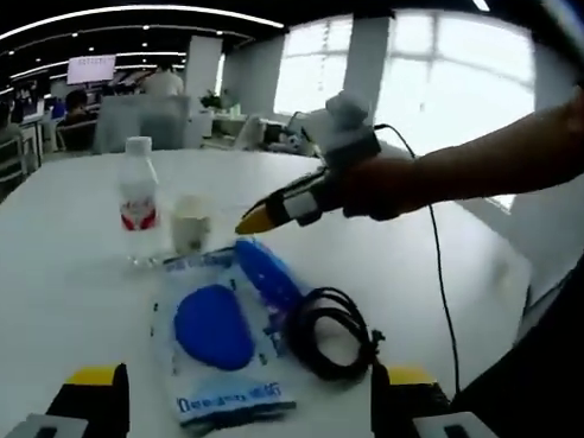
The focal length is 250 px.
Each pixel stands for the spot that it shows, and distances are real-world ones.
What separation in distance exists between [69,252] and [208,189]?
1.069 feet

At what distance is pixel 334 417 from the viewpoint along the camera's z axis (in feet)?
0.564

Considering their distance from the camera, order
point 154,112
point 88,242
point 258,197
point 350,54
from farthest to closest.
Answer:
point 350,54, point 154,112, point 258,197, point 88,242

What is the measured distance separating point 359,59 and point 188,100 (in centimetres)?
250.3

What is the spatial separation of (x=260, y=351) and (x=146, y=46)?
614.7cm

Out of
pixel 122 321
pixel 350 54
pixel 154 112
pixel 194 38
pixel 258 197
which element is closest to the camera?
pixel 122 321

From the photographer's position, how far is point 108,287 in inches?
9.62

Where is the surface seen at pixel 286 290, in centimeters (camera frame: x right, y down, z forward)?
(-0.6, 8.6, 29.8)

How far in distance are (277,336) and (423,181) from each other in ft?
0.714

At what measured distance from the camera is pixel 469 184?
20.1 centimetres

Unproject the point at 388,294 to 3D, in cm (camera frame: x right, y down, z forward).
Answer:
(14.3, 10.6, 33.7)

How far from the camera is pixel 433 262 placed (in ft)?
1.452

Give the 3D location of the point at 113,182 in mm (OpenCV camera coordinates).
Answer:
(-442, -105, 515)

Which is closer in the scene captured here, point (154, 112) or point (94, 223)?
point (94, 223)

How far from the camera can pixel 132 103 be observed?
2.989 feet

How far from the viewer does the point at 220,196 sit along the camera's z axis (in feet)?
1.694

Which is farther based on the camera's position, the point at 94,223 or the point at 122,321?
the point at 94,223

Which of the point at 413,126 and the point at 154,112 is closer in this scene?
the point at 154,112

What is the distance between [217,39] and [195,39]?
48.3cm

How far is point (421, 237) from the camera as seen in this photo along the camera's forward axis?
1.722ft

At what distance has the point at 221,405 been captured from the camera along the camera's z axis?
0.162 meters

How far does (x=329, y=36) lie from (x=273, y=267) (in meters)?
3.903

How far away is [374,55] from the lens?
2389 millimetres
